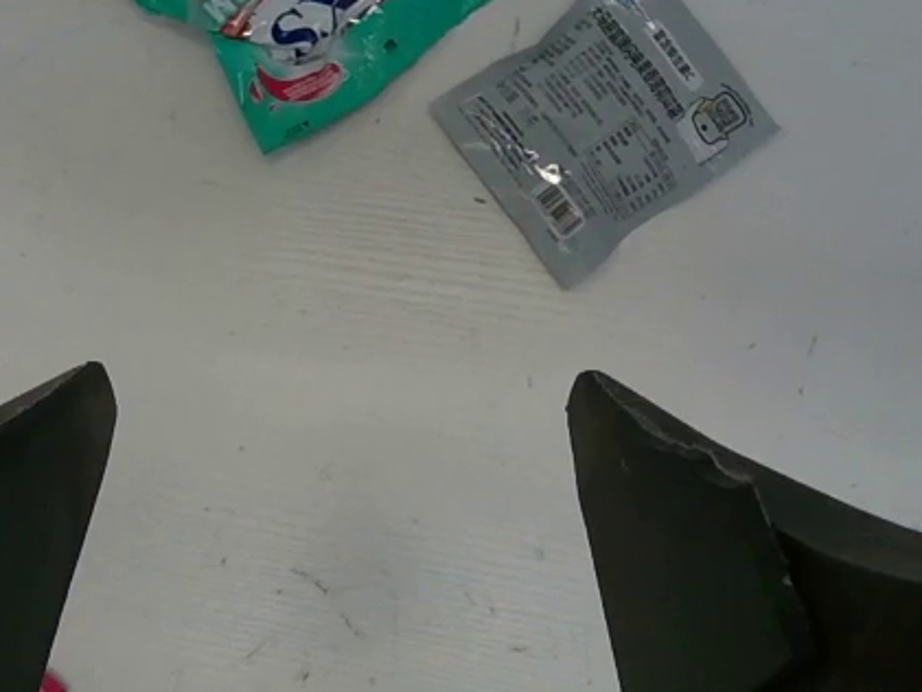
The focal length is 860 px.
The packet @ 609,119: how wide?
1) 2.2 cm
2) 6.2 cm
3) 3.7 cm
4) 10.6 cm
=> 4
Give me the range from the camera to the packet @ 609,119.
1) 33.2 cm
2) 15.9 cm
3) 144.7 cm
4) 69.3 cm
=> 1
